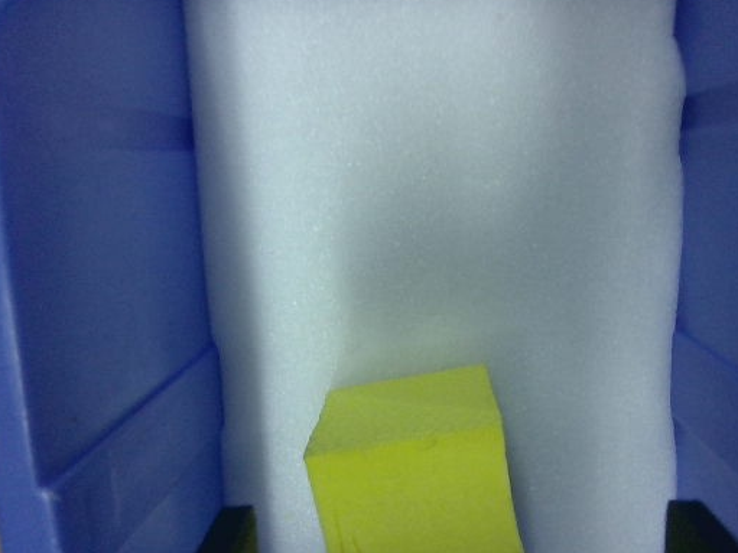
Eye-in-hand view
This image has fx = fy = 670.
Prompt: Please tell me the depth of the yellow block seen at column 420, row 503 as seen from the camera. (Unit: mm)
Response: ~185 millimetres

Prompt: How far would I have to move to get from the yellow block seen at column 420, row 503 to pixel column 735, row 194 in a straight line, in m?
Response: ~0.126 metres

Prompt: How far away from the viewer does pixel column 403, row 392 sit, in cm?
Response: ~22.3 centimetres

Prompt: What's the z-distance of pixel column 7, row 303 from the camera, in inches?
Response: ~5.6 inches

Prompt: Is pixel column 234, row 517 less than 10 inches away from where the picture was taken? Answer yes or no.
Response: Yes

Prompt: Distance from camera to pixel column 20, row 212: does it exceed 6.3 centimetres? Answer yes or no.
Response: Yes

